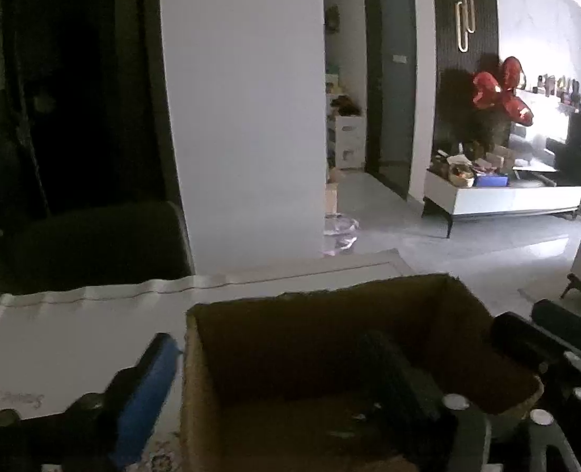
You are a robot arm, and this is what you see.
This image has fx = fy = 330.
Pixel [353, 174] has a depth from the camera of 3.37 m.
Between pixel [109, 335] and pixel [266, 198], the lens is nearest to pixel [109, 335].
Relative to the camera, pixel [95, 265] sits at a depth of 0.54 m.
The z-distance from the camera to pixel [480, 109] is 2.08 m.
In this photo, of pixel [373, 206] and pixel [132, 196], the one closer to the camera is pixel [132, 196].
